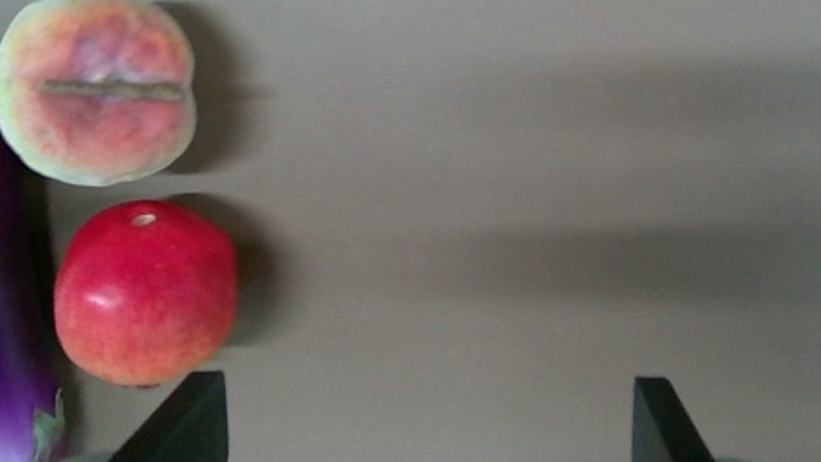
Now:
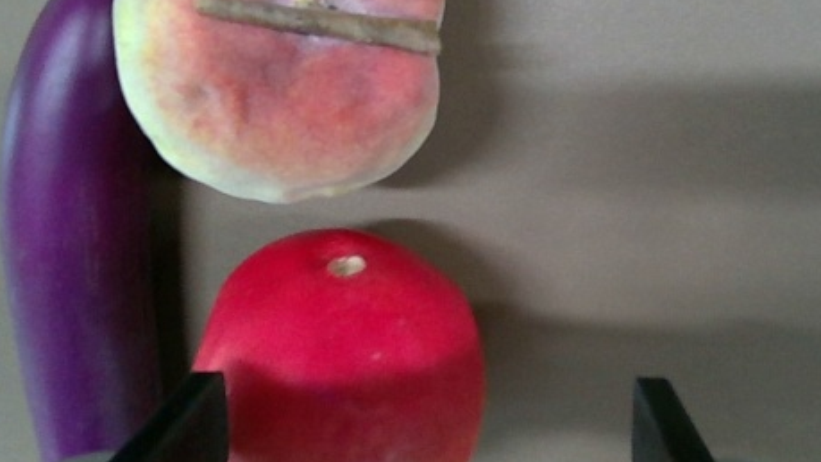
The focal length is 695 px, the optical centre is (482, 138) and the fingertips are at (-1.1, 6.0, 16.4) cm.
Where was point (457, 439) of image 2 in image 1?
[213, 311]
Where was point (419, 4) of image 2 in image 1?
[171, 74]
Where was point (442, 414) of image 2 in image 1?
[201, 296]
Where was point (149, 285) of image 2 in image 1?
[26, 245]
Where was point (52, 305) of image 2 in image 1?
out of view
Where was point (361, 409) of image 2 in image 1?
[150, 293]
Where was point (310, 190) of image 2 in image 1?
[116, 178]
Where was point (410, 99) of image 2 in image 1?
[167, 126]
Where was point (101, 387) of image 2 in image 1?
out of view
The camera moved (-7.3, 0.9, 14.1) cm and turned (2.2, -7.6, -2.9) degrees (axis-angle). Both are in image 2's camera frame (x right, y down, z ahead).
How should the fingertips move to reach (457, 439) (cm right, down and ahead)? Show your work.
Match in image 1: (213, 311)
Lens distortion: small
Without the rotation = (213, 311) rotated by (-2.2, 7.6, 2.9) degrees = (304, 321)
Shift in x = 304 - 457 = -153 px
Pixels from centre = 304 - 482 = -178 px
Depth = (focal length × move right - pixels from centre × move ahead) / shift = (695 × (-7.3) - (-178) × 14.1) / (-153) = (-5073.5 - (-2509.8)) / (-153) = -2563.7 / (-153) = 16.8 cm
Right of the camera = (x - centre x) × depth / focal length = (457 - 482) × 16.8 / 695 = -0.6 cm
Down from the camera = (y - centre y) × depth / focal length = (439 - 138) × 16.8 / 695 = 7.3 cm
Offset = (right, down, depth) - fingertips = (-0.6, 7.3, 16.8) - (-1.1, 6.0, 16.4) = (0.5, 1.3, 0.4) cm
Between the fingers? maybe
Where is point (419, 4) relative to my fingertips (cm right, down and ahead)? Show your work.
Match in image 1: (171, 74)
Lens distortion: small
Without the rotation = (171, 74) rotated by (-2.2, 7.6, 2.9) degrees = (279, 91)
Shift in x = 279 - 419 = -140 px
Pixels from centre = 279 - 482 = -203 px
Depth = (focal length × move right - pixels from centre × move ahead) / shift = (695 × (-7.3) - (-203) × 14.1) / (-140) = (-5073.5 - (-2862.3)) / (-140) = -2211.2 / (-140) = 15.8 cm
Right of the camera = (x - centre x) × depth / focal length = (419 - 482) × 15.8 / 695 = -1.4 cm
Down from the camera = (y - centre y) × depth / focal length = (4 - 138) × 15.8 / 695 = -3.0 cm
Offset = (right, down, depth) - fingertips = (-1.4, -3.0, 15.8) - (-1.1, 6.0, 16.4) = (-0.3, -9.0, -0.6) cm
Between the fingers? no
